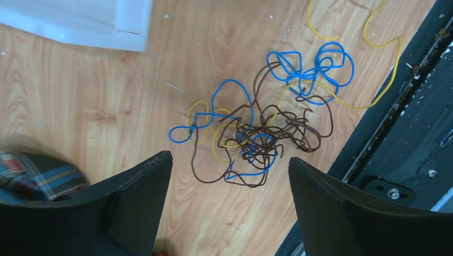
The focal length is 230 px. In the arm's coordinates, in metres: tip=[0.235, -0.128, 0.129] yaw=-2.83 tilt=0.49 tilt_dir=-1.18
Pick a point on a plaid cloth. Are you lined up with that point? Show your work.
Plaid cloth: pixel (40, 178)
Where the gripper would land: (236, 106)
Gap right in the picture ≈ -0.226 m
Gap up in the picture ≈ -0.082 m
Picture right, in the arm's axes = (cos(yaw), sin(yaw)) = (cos(-2.83), sin(-2.83)) = (-0.952, -0.307)
Picture up, in the arm's axes = (-sin(yaw), cos(yaw)) = (0.307, -0.952)
Move = gap right × picture right + gap up × picture up = -0.226 × (-0.952, -0.307) + (-0.082) × (0.307, -0.952) = (0.190, 0.147) m
New position = tip + move = (0.235, -0.128) + (0.190, 0.147) = (0.425, 0.019) m
Length of the move = √(0.190² + 0.147²) = 0.240 m
Lined up (within 0.02 m)? 0.240 ≥ 0.02, so no
